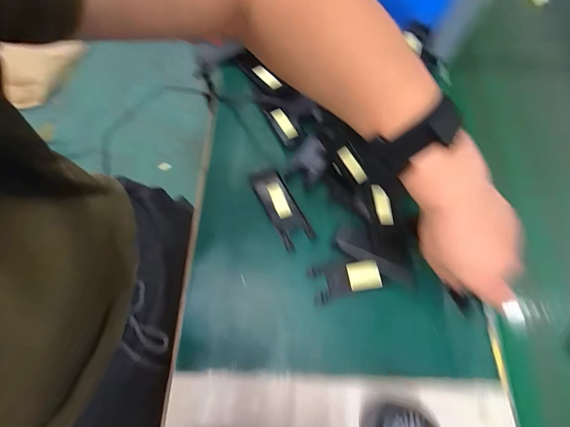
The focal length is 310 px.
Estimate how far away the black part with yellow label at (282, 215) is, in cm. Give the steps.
Endpoints: (252, 174), (294, 249)
True size ~ 10.3 cm
Size in pixels = sqrt((294 - 252)**2 + (249 - 174)**2) = 86 px
Depth = focal length * true size / size in pixels = 310 * 10.3 / 86 = 37.1 cm
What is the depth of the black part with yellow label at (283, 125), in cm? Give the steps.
Endpoints: (271, 108), (294, 144)
True size ~ 5.8 cm
Size in pixels = sqrt((294 - 271)**2 + (144 - 108)**2) = 43 px
Depth = focal length * true size / size in pixels = 310 * 5.8 / 43 = 41.8 cm
